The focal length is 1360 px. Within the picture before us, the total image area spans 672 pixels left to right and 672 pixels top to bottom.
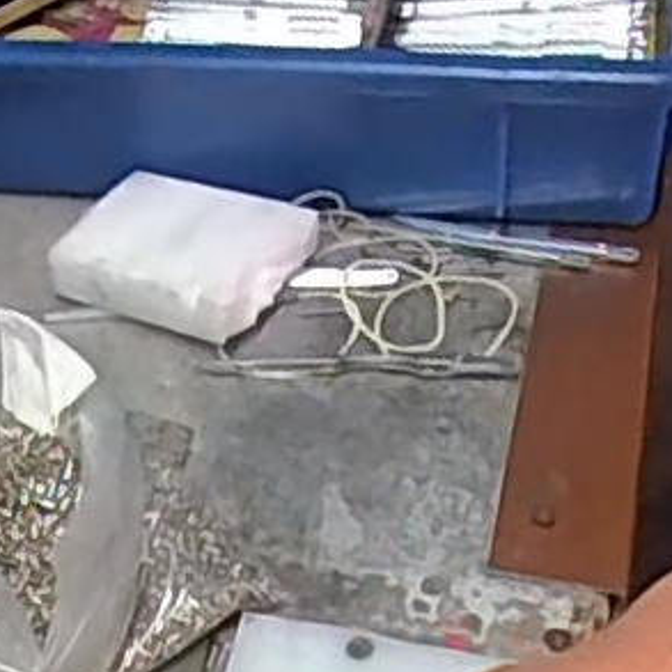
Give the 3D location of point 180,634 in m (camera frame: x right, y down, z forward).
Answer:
(-0.044, 0.084, 0.380)

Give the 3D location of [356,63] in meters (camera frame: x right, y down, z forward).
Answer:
(0.007, -0.093, 0.467)

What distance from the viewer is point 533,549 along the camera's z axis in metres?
0.405

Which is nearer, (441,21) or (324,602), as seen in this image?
(324,602)

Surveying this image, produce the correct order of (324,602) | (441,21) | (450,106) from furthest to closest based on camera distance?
(441,21), (450,106), (324,602)

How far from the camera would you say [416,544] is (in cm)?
41.3

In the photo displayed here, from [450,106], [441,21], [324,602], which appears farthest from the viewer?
[441,21]

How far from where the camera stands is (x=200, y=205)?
502 millimetres

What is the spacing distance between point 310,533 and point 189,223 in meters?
0.134

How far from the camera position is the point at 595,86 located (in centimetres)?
45.4

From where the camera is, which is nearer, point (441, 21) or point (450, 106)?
point (450, 106)

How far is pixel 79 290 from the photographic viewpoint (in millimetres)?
492

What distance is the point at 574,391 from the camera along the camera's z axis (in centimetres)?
44.6

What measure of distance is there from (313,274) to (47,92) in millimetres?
122

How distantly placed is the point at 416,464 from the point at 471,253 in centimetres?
10.1

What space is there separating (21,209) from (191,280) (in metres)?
0.117

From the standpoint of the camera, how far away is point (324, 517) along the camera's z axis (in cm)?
42.2

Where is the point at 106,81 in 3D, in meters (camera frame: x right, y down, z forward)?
(-0.084, -0.094, 0.492)

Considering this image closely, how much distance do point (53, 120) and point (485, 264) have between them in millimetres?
173

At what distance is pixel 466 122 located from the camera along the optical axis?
0.480 m

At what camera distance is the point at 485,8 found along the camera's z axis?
0.530 m

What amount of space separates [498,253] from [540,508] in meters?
0.120
